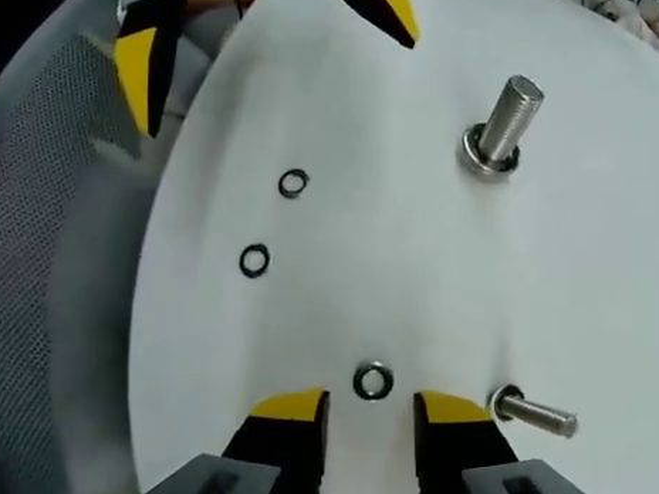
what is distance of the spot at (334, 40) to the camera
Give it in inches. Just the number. 8.5
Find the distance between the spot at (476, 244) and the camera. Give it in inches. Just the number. 5.8
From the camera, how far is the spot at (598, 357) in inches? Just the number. 4.6
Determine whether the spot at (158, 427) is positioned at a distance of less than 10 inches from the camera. yes
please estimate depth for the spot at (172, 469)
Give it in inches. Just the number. 5.1
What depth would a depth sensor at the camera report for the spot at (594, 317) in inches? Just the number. 4.9
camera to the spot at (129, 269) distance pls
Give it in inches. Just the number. 8.3
